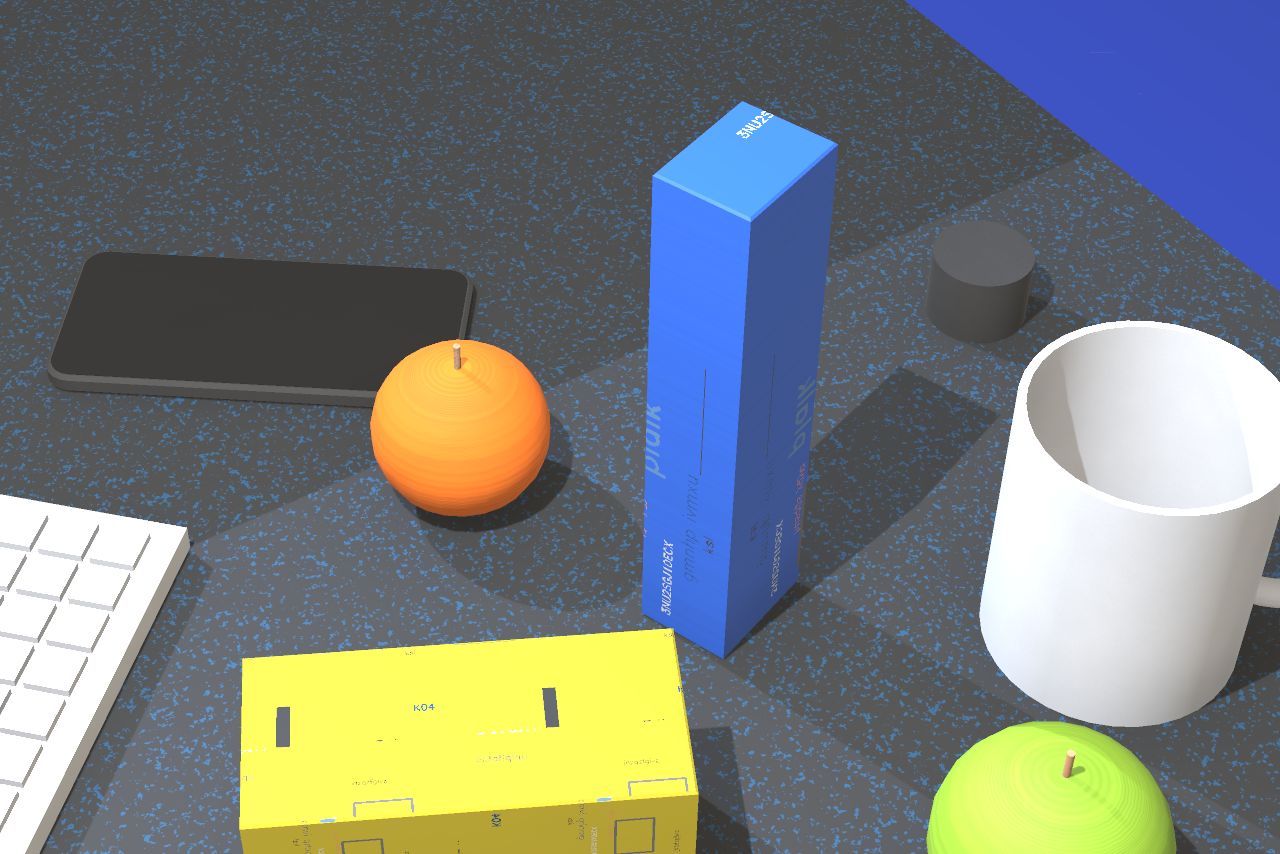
From the viewpoint of this photo, the phone at pixel (250, 326) is 91 cm away.
Given the cap at pixel (979, 281) and the spot at pixel (1251, 167), the farther one from the lens is the spot at pixel (1251, 167).
Between the spot at pixel (1230, 255) and the box at pixel (732, 371), the nearer to the camera turns out to be the box at pixel (732, 371).
Going straight from the cap at pixel (979, 281) to the phone at pixel (250, 326) covers 28 cm.
The spot at pixel (1190, 73) sits 220 cm from the camera.
The spot at pixel (63, 500) and the spot at pixel (751, 428) differ in depth, and the closer of them is the spot at pixel (751, 428).
The spot at pixel (175, 96) has a depth from the camera of 103 cm.
